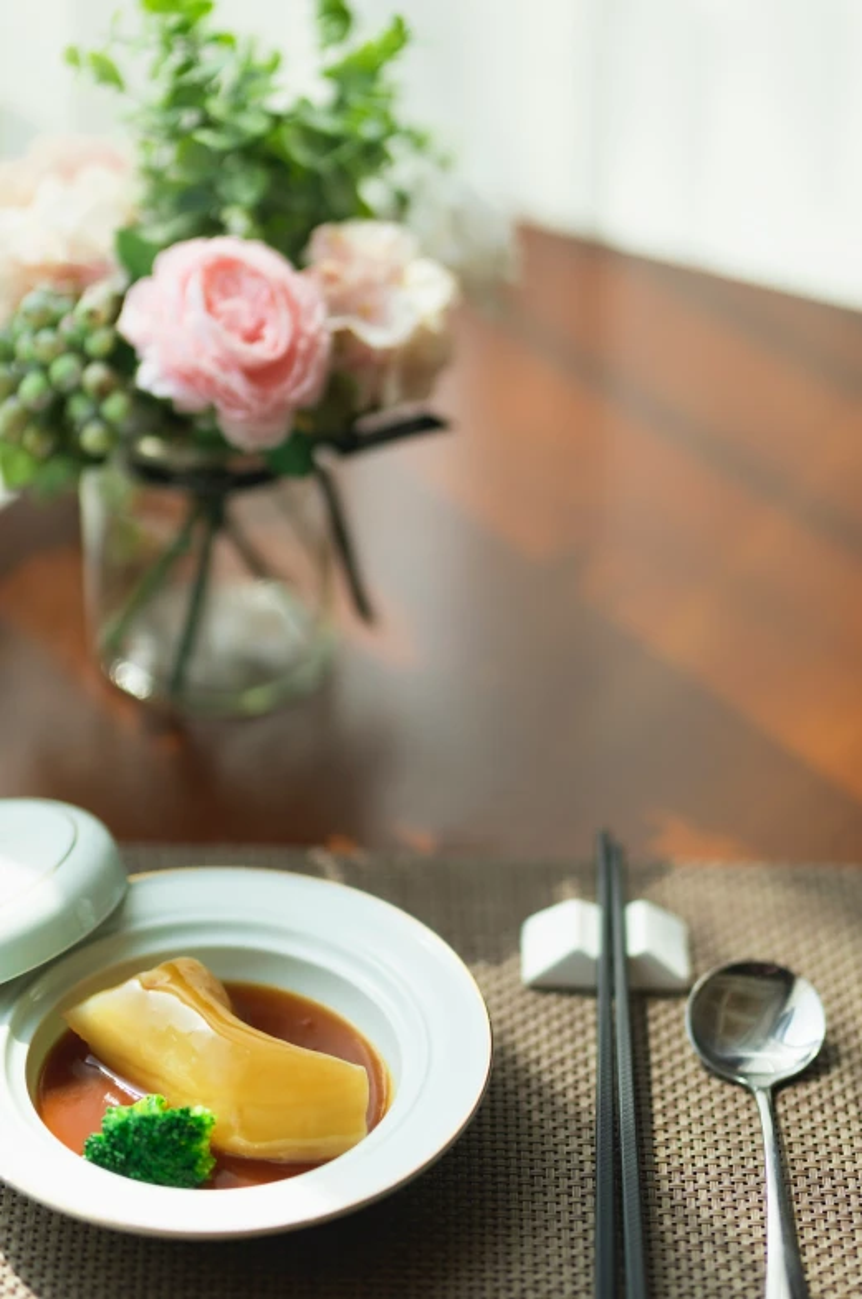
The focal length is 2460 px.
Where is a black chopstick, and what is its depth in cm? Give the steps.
Position in the image: (606, 1083)
Edges: (603, 831), (606, 1298)
Apparent span = √((606 - 603)² + (1298 - 831)²) = 467 px
True span ≈ 14.1 cm
Distance = focal length · true span / apparent span = 2460 · 14.1 / 467 = 74.3 cm
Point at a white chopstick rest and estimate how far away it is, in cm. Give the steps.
Position in the image: (579, 947)
Edges: (521, 945), (689, 950)
Apparent span = √((689 - 521)² + (950 - 945)²) = 168 px
True span ≈ 5.6 cm
Distance = focal length · true span / apparent span = 2460 · 5.6 / 168 = 82.0 cm
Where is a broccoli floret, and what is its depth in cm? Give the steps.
Position in the image: (154, 1142)
Edges: (86, 1139), (209, 1147)
Apparent span = √((209 - 86)² + (1147 - 1139)²) = 123 px
True span ≈ 3.6 cm
Distance = focal length · true span / apparent span = 2460 · 3.6 / 123 = 72.0 cm
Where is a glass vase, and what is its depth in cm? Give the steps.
Position in the image: (207, 583)
Edges: (101, 467), (306, 692)
Apparent span = √((306 - 101)² + (692 - 467)²) = 304 px
True span ≈ 12.6 cm
Distance = focal length · true span / apparent span = 2460 · 12.6 / 304 = 102.0 cm
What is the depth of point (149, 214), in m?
0.926
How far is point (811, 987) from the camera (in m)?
0.824
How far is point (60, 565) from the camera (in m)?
1.087
